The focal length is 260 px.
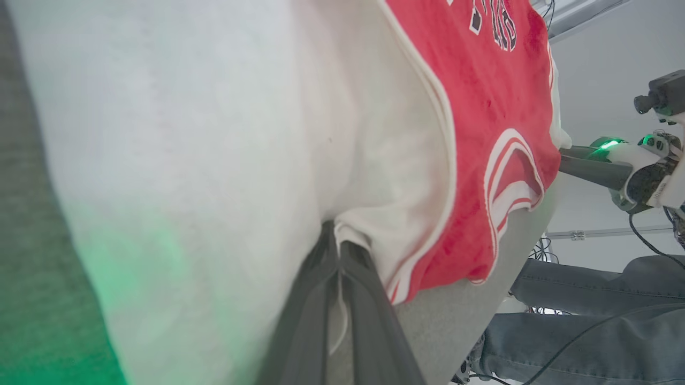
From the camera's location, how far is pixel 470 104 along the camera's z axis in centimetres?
16.2
